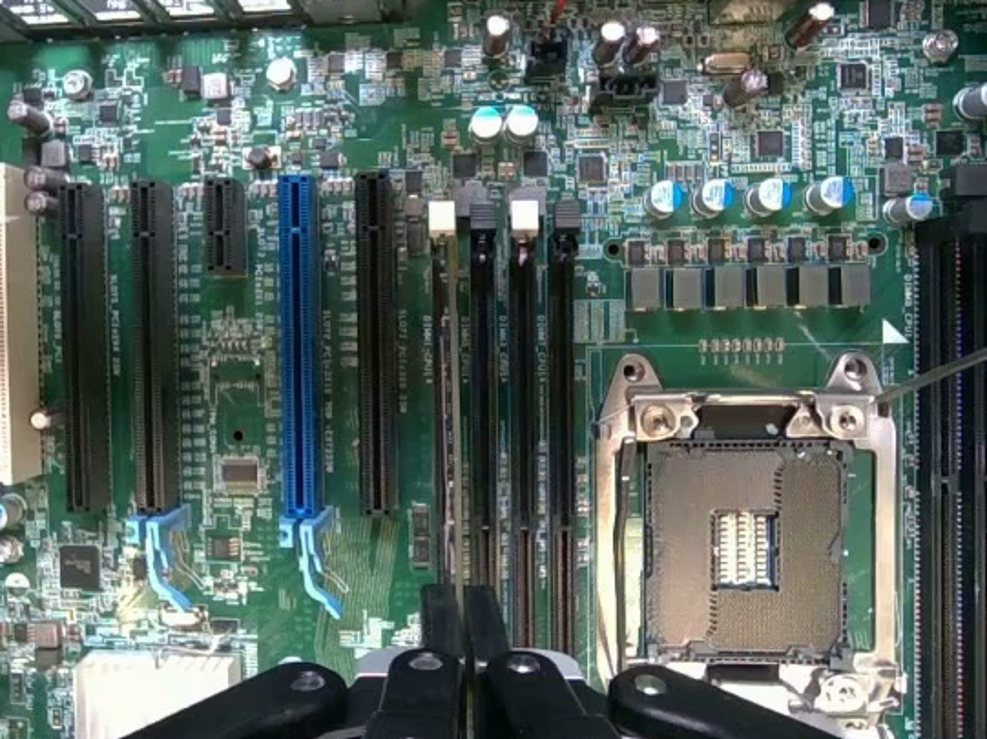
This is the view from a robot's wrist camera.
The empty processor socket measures 0.049 m across.
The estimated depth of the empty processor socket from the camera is 0.188 m.
